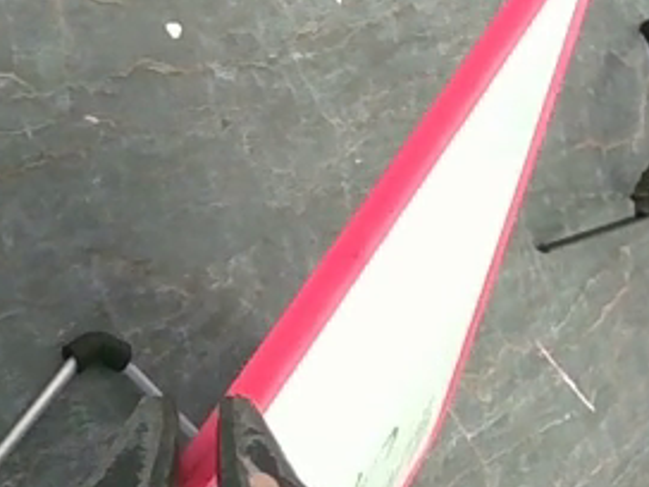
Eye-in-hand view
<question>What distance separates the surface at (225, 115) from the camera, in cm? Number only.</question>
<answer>42.3</answer>
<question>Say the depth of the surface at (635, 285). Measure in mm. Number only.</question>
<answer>649</answer>
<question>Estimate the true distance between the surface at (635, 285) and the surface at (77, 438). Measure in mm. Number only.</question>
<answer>399</answer>
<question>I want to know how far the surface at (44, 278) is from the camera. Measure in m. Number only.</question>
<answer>0.357</answer>
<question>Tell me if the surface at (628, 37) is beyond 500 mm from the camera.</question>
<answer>Yep.</answer>
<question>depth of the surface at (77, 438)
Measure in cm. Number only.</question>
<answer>36.3</answer>
